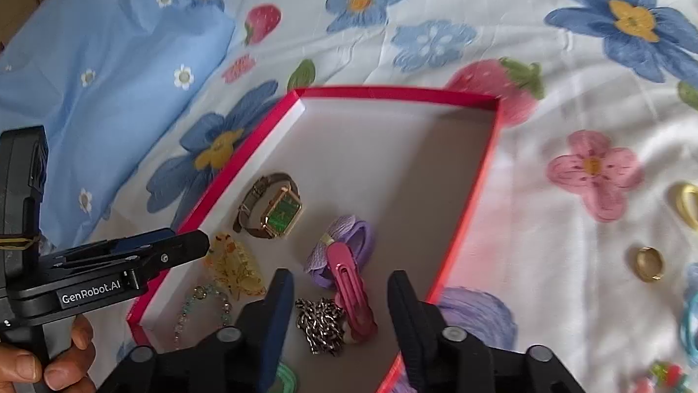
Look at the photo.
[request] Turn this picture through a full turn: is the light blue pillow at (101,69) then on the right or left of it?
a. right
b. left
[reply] b
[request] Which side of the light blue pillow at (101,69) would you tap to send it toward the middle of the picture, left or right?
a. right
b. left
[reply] b
